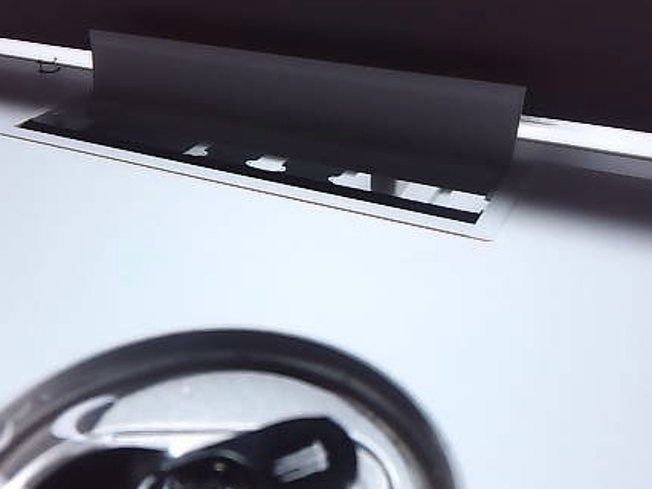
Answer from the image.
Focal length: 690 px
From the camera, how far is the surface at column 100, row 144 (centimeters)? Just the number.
51.9
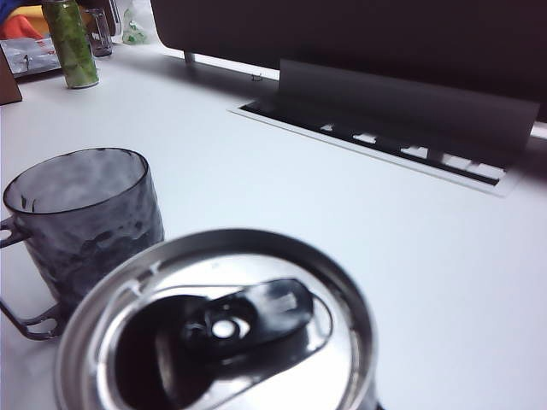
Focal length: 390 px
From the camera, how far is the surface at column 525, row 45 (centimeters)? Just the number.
39.6
